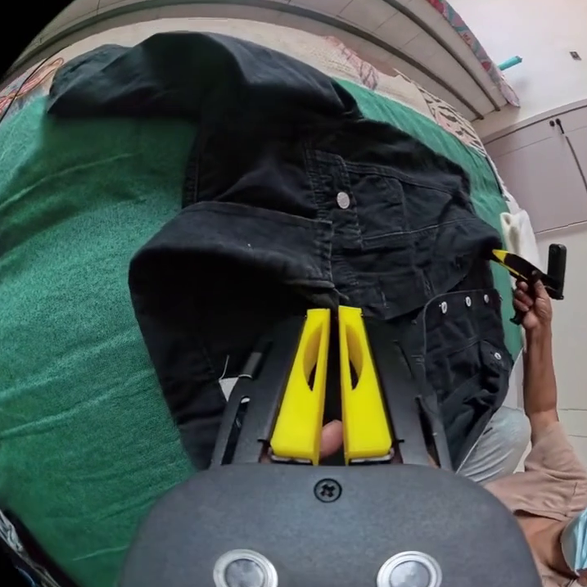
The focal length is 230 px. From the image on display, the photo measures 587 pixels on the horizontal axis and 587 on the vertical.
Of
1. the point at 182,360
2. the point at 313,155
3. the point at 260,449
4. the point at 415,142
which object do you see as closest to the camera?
the point at 260,449

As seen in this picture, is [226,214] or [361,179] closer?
[226,214]

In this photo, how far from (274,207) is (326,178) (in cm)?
8.3

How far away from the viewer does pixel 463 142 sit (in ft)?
1.777

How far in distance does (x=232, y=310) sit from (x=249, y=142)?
15.2 centimetres

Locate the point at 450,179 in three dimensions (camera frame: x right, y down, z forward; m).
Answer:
(0.325, -0.257, 0.386)

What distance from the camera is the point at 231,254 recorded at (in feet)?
0.504

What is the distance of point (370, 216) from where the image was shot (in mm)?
265

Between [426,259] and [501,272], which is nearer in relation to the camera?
[426,259]

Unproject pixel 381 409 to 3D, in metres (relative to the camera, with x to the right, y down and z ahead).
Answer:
(0.029, 0.039, 0.067)

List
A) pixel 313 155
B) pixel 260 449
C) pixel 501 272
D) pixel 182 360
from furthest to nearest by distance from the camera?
pixel 501 272 > pixel 313 155 > pixel 182 360 > pixel 260 449

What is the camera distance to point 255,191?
18.9 cm

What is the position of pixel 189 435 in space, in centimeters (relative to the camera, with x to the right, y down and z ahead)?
(-8.4, 10.5, 14.7)

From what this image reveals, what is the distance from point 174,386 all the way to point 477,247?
528 millimetres

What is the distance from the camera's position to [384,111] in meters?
0.332

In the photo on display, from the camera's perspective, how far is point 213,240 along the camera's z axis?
6.01 inches

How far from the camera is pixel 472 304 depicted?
14.23 inches

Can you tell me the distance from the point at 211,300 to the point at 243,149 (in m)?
0.137

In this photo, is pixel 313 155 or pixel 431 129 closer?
pixel 313 155

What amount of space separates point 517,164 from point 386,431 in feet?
8.849

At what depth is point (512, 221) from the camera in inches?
21.10

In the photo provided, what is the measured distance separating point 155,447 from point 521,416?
742 mm

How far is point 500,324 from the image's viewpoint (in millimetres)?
403
